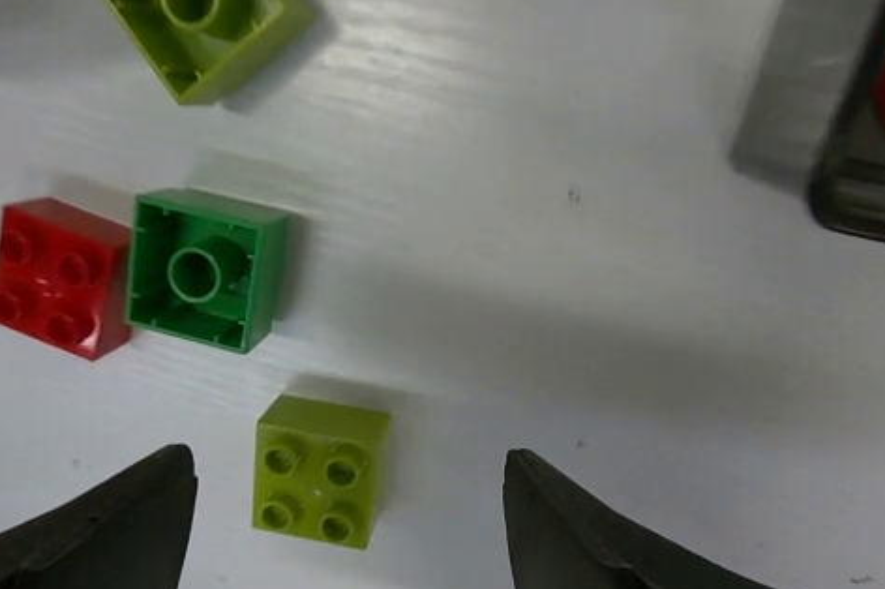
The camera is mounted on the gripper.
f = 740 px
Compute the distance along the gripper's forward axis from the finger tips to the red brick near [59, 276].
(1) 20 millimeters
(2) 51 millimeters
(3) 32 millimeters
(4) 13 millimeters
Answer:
2
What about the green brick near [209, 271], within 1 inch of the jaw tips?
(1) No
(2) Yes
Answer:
1
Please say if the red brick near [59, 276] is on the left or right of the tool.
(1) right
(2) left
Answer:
2
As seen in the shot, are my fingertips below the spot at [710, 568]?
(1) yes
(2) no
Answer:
2
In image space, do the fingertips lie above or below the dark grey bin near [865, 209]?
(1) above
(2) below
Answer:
2
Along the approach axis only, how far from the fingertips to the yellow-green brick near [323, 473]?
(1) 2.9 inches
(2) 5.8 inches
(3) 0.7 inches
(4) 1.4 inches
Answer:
3
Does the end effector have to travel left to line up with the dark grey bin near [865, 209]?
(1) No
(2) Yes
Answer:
1
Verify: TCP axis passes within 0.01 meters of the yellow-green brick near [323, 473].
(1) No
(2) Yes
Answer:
1
